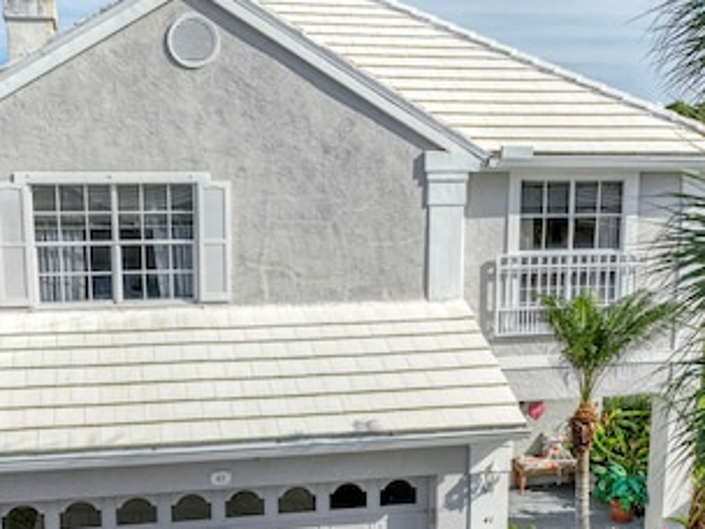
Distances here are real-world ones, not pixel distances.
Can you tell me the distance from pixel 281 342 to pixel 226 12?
398 cm

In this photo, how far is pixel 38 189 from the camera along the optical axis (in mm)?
11787

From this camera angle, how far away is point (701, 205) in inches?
251

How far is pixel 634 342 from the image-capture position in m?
12.3

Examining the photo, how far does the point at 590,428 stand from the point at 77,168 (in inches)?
270

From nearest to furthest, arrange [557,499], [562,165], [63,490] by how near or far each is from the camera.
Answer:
[63,490]
[562,165]
[557,499]

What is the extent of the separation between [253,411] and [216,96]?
12.6ft

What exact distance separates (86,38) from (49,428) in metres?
4.48

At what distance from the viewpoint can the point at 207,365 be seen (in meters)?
11.7

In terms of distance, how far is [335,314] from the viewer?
498 inches

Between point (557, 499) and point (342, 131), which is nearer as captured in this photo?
point (342, 131)

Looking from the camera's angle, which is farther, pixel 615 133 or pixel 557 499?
pixel 557 499

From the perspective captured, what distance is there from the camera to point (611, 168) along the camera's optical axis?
1374 cm

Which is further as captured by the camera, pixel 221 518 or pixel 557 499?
pixel 557 499

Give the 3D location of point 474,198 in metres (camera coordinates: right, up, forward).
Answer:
(1.66, 0.88, 13.53)

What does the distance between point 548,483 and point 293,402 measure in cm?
927

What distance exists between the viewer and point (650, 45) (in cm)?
865

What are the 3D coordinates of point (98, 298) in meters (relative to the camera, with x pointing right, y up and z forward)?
(-3.20, -0.43, 12.24)

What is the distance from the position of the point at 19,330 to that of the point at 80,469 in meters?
1.94

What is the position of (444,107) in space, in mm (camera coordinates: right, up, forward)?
(1293, 2182, 14177)

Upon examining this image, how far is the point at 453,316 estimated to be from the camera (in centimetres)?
1290

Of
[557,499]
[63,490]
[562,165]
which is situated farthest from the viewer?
[557,499]

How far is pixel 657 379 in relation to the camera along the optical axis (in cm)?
1403
